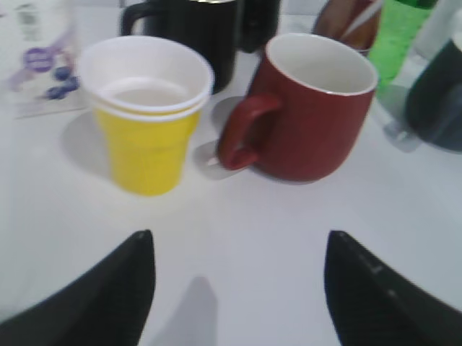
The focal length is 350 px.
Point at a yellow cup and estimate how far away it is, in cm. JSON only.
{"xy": [146, 116], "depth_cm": 17.9}
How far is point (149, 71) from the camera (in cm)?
22.1
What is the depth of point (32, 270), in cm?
19.0
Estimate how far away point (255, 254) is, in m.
0.221
